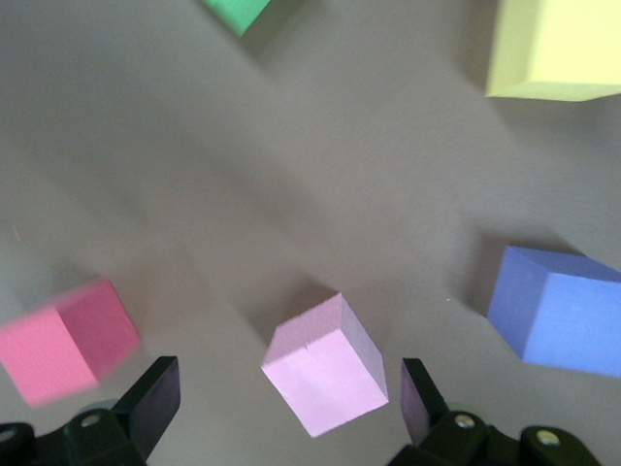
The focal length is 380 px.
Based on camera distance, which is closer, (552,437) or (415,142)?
(552,437)

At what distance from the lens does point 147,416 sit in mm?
123

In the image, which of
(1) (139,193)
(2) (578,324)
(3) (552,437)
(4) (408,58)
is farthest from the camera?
(1) (139,193)

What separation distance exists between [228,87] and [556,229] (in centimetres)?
25.4

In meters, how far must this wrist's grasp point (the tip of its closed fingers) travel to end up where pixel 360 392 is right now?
0.09

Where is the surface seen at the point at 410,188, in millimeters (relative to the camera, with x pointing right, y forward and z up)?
(70, 269, 35)

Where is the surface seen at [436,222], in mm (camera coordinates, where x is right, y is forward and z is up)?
(89, 273, 10)

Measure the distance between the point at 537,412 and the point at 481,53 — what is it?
0.28m

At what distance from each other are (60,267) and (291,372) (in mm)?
216

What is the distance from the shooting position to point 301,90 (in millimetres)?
259

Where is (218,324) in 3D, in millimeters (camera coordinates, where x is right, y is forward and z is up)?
(-77, 307, -72)

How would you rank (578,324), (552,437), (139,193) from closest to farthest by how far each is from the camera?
(552,437) < (578,324) < (139,193)

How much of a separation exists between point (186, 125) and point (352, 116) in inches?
4.70

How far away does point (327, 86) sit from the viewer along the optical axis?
258mm

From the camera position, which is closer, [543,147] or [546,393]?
[543,147]

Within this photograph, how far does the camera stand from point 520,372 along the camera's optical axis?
29.5cm

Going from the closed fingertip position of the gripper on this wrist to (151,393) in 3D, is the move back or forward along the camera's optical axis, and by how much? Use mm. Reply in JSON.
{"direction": "back", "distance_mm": 38}

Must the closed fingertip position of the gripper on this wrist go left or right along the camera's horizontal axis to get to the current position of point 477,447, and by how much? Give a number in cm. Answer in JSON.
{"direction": "right", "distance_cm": 5.2}

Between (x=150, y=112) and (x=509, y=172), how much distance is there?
0.26m

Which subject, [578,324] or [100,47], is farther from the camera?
[100,47]

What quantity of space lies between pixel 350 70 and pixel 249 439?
31.3 cm

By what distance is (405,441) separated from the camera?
319 mm

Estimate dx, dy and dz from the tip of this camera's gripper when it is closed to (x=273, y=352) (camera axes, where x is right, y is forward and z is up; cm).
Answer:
(-1.7, 8.6, -1.5)

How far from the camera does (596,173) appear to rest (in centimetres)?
25.7

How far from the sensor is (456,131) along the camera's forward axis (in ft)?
0.84

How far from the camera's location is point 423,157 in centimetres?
26.3

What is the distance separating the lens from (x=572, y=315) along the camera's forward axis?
21.5 cm
